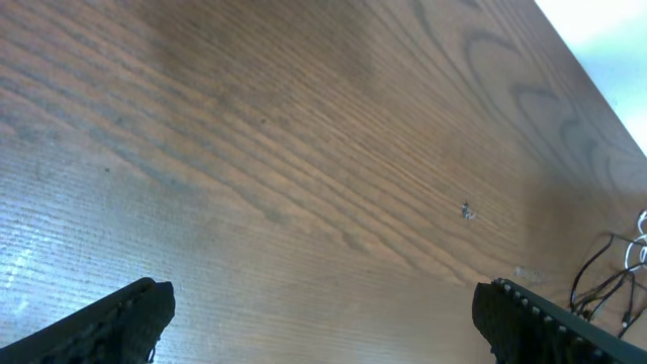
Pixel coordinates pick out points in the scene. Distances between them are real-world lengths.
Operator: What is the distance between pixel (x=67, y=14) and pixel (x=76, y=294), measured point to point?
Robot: 17.1 cm
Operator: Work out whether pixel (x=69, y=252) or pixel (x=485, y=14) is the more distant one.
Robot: pixel (x=485, y=14)
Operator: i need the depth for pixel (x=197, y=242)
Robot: 24.3 cm
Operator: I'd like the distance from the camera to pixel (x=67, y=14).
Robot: 18.6 cm
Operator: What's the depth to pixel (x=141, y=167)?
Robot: 21.7 cm
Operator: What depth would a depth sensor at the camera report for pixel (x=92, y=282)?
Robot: 21.3 cm
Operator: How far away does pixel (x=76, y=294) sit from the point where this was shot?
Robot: 21.0 cm
